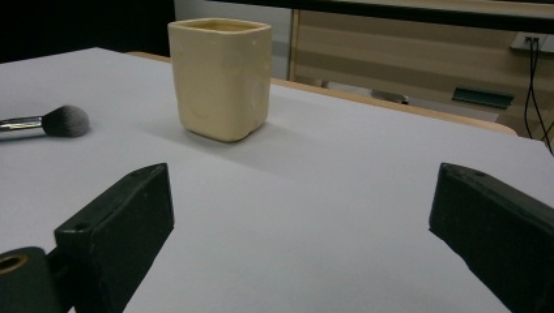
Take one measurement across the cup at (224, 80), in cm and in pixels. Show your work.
Physical size ≈ 9.6 cm
Opposite edges: (174, 80), (269, 80)
Size in the image = 269 - 174 = 95 px
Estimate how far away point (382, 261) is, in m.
0.180
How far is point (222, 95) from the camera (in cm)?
26.1
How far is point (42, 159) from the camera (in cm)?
25.5
